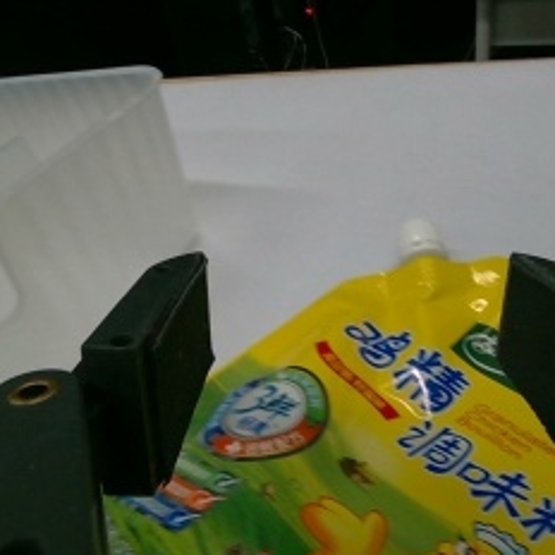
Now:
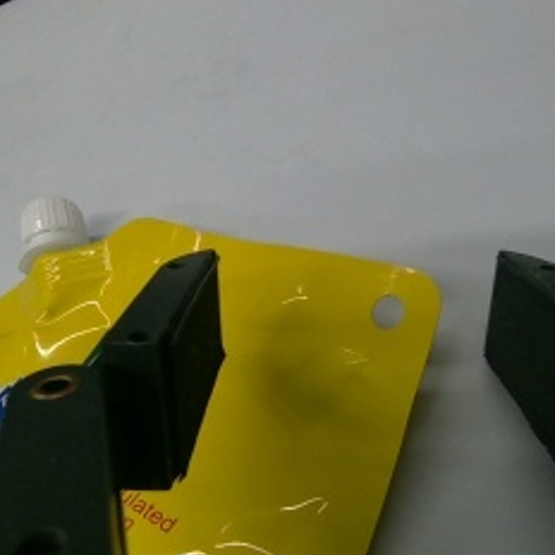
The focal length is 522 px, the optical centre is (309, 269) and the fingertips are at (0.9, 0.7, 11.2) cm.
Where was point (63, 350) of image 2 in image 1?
[446, 326]
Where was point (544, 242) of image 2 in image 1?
out of view
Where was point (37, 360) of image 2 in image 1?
[422, 324]
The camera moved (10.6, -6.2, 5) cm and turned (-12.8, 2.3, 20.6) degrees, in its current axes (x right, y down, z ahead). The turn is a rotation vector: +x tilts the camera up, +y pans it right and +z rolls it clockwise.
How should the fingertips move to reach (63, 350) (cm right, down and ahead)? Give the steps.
Same point in image 1: (446, 326)
Lens distortion: small
Corrected for the turn = (446, 326) rotated by (12.8, -2.3, -20.6) degrees = (416, 163)
Disparity in x = 416 - 63 = 353 px
Pixels from centre = 416 - 309 = 107 px
Depth = (focal length * move right - pixels from centre * move ahead) / disparity = (522 * 10.6 - 107 * 5) / 353 = (5533.2 - 535) / 353 = 4998.2 / 353 = 14.2 cm
Right of the camera = (x - centre x) * depth / focal length = (63 - 309) * 14.2 / 522 = -6.7 cm
Down from the camera = (y - centre y) * depth / focal length = (350 - 269) * 14.2 / 522 = 2.2 cm
Offset = (right, down, depth) - fingertips = (-6.7, 2.2, 14.2) - (0.9, 0.7, 11.2) = (-7.6, 1.5, 3.0) cm
If I closed now, would that point be between the fingertips? no
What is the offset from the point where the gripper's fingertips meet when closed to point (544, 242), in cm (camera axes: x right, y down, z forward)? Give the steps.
Same point in image 1: out of view, so can't triangulate
Depth ~ 11.8 cm
Right of the camera = (x - centre x) * depth / focal length = (544 - 309) * 11.8 / 522 = 5.3 cm
Down from the camera = (y - centre y) * depth / focal length = (242 - 269) * 11.8 / 522 = -0.6 cm
Offset = (right, down, depth) - fingertips = (5.3, -0.6, 11.8) - (0.9, 0.7, 11.2) = (4.4, -1.3, 0.6) cm
If I closed now, would that point be between the fingertips? maybe
